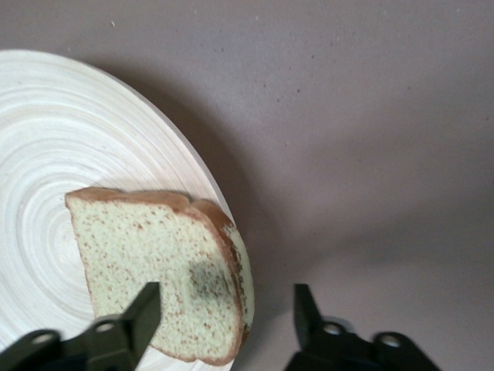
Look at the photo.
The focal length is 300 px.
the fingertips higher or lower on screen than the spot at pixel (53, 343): higher
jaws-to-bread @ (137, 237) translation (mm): 61 to the left; 23 up; 34 forward
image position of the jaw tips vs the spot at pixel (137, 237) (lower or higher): lower
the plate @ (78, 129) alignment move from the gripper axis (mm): 110 to the left; 94 up
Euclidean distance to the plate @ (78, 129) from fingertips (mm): 156
